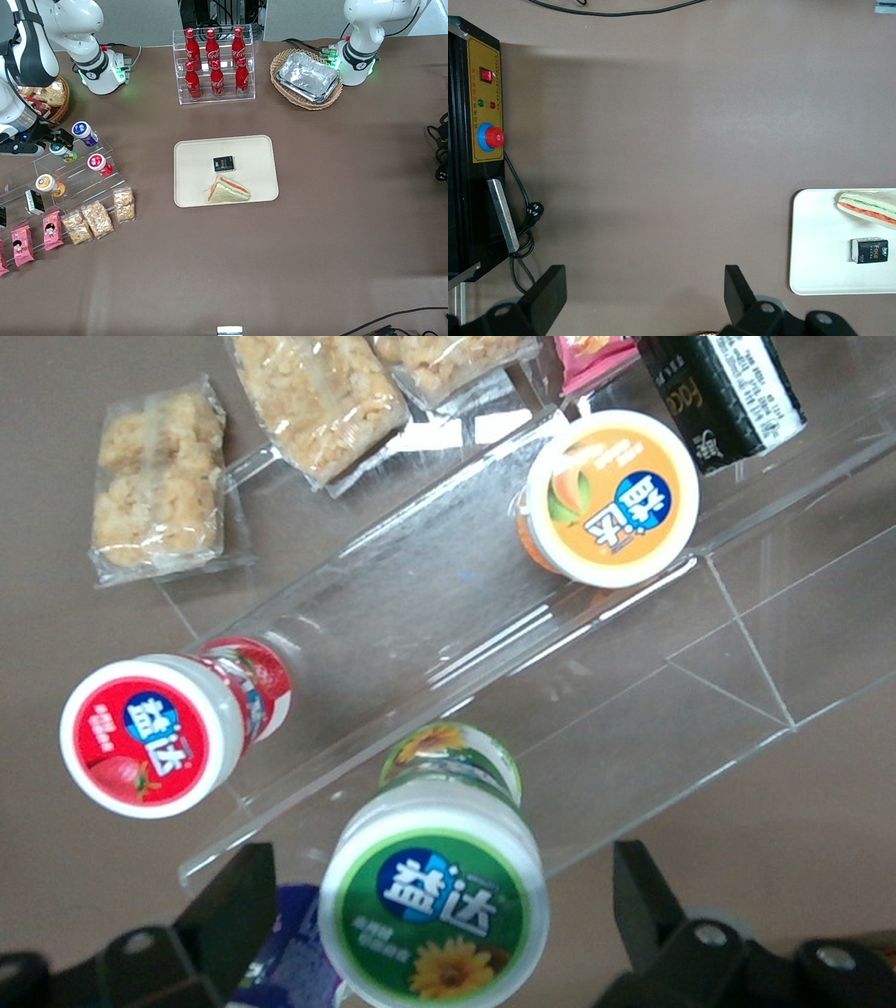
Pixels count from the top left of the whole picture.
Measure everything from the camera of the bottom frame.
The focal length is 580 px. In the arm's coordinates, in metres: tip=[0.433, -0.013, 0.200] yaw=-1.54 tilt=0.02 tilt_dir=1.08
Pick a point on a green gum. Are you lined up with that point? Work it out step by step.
Green gum: pixel (434, 897)
Going straight down, the gripper lands at: (449, 847)
Gap right in the image ≈ -0.001 m
Gap up in the image ≈ -0.002 m
Image right, in the arm's axes = (cos(yaw), sin(yaw)) = (cos(-1.54), sin(-1.54)) = (0.031, -1.000)
Image up, in the arm's axes = (-sin(yaw), cos(yaw)) = (1.000, 0.031)
Move = gap right × image right + gap up × image up = -0.001 × (0.031, -1.000) + (-0.002) × (1.000, 0.031) = (-0.002, 0.001) m
New position = tip + move = (0.433, -0.013) + (-0.002, 0.001) = (0.431, -0.012) m
Distance to move = √((-0.002)² + 0.001²) = 0.002 m
Lined up (within 0.02 m)? 0.002 < 0.02, so yes
